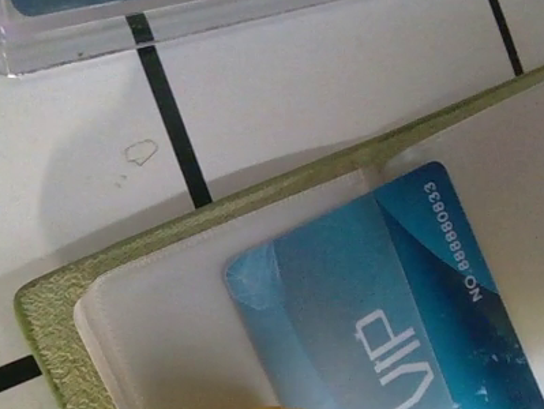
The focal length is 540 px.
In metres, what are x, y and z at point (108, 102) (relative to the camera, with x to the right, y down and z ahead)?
(-0.031, -0.019, 0.103)

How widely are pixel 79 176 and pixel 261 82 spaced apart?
0.043m

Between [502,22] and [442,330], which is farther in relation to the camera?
[502,22]

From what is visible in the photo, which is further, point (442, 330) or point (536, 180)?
point (536, 180)

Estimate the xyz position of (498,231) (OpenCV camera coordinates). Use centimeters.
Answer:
(5.2, 0.6, 12.4)

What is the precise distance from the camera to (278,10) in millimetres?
121

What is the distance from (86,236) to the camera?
97 mm

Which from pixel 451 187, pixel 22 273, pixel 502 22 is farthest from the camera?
pixel 502 22

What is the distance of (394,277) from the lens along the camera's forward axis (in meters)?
0.107

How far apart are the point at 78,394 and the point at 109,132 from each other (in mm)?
47

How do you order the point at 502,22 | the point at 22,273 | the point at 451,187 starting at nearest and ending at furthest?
the point at 22,273, the point at 451,187, the point at 502,22

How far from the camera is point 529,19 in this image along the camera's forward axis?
0.157 m

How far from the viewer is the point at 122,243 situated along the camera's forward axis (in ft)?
0.323

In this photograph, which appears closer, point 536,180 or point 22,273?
point 22,273

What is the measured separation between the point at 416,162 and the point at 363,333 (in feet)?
0.129

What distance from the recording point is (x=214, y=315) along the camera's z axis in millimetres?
94

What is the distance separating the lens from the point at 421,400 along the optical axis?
0.105 metres

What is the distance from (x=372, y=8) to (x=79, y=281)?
3.65 inches

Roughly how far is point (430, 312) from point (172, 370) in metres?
0.052

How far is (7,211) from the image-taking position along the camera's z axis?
0.092m

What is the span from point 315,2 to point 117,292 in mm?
78

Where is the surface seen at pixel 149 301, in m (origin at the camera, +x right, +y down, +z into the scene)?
(-0.022, 0.017, 0.094)

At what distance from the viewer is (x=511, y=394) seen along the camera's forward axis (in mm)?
112
